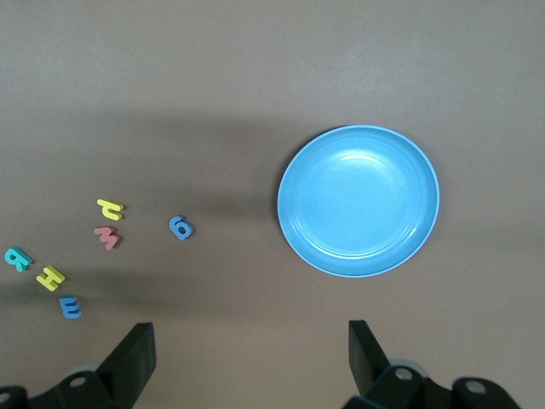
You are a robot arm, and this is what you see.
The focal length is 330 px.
The blue plate: how wide, in m? Reply in plain English. It's about 0.195m across.
Work out how far the blue plate is from the camera's viewpoint. Use m. Reply in plain English. About 0.422m.
